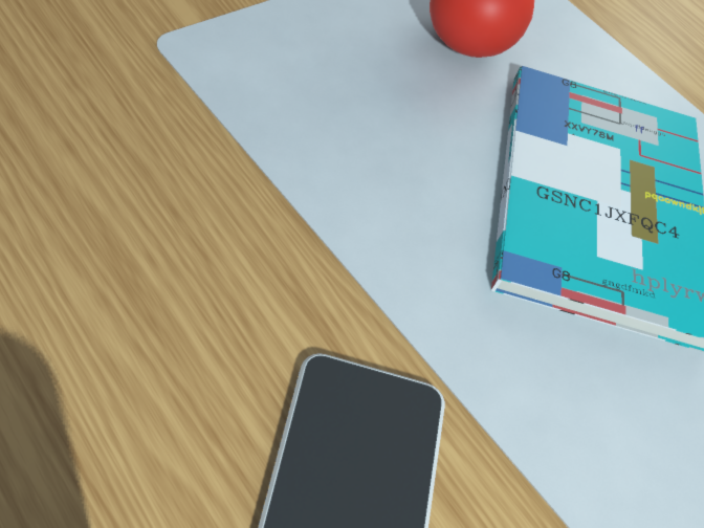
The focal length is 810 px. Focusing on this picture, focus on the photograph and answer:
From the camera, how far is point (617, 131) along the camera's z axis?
1.689 feet

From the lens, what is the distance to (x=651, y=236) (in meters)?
0.47

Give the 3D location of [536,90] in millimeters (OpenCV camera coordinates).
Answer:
(119, -112, 521)

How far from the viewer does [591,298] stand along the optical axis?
1.414 ft

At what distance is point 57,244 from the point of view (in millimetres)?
395

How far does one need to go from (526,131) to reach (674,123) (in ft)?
0.36

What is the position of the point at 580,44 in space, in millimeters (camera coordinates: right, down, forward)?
(164, -157, 581)

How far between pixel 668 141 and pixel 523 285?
17.1 cm

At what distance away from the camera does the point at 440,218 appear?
45.7 cm

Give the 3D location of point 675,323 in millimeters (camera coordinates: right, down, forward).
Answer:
(172, 32, 433)

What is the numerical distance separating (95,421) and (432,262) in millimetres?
192

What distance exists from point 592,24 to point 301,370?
376mm

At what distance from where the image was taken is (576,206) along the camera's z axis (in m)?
0.47

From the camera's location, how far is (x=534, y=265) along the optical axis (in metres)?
0.44

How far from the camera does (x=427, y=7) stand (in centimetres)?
56.8

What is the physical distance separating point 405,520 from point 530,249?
169 mm

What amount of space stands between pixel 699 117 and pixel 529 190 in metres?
0.18

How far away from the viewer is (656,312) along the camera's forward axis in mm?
435
